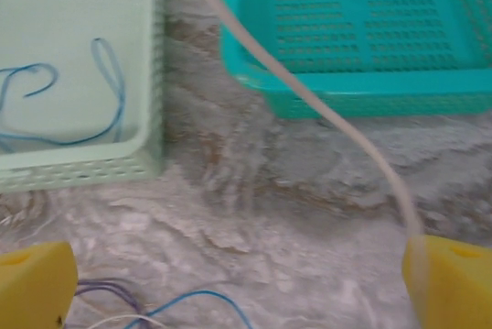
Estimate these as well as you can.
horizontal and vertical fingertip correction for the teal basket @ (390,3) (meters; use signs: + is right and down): [0.167, -0.023]
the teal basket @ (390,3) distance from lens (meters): 0.382
